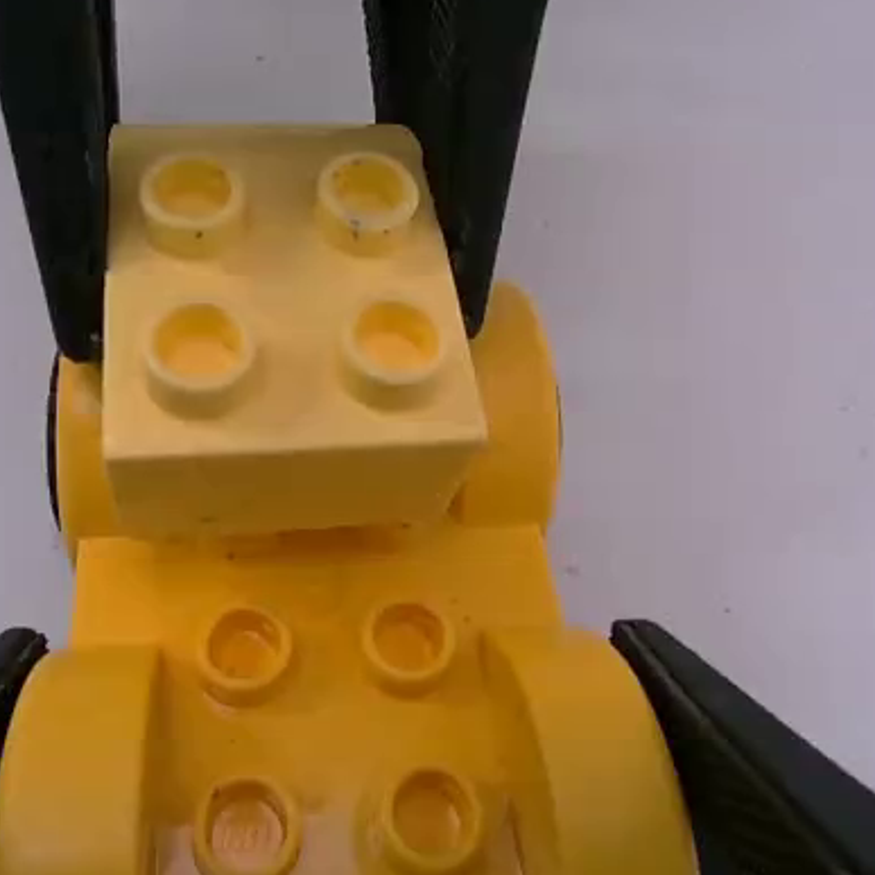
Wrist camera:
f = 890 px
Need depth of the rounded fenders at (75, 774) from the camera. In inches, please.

2.7

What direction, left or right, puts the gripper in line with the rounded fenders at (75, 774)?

left

